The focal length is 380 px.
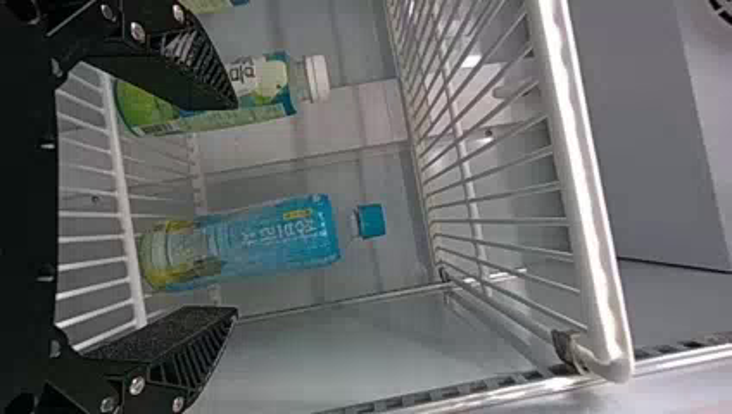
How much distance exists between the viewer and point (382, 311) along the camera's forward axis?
394 mm

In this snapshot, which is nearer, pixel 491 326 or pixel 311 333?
pixel 491 326

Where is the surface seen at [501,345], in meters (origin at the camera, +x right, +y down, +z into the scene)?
(0.084, 0.091, 0.243)

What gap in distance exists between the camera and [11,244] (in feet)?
0.242

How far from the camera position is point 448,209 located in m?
0.479

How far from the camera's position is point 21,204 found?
0.251 ft

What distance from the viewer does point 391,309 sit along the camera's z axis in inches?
15.48

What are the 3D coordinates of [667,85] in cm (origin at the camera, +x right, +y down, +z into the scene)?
(26.2, -10.7, 33.0)

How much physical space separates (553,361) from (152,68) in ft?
0.750

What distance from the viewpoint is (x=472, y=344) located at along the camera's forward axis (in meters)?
0.256

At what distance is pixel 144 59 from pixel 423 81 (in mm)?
315

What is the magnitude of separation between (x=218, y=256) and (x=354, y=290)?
0.703 feet

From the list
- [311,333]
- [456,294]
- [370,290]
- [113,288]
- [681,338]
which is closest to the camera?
[681,338]

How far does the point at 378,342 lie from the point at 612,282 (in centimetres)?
18.2

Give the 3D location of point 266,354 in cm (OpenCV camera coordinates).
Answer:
(-8.7, 12.3, 30.8)

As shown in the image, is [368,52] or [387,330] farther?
[368,52]

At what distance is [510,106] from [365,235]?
0.291 m

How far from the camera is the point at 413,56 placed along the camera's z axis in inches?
16.75

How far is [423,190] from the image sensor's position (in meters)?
0.481

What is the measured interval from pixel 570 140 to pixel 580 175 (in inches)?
0.59

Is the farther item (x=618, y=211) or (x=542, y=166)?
(x=542, y=166)

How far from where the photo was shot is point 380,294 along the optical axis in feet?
1.499

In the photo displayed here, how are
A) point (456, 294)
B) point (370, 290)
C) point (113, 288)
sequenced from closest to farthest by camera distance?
point (113, 288)
point (456, 294)
point (370, 290)
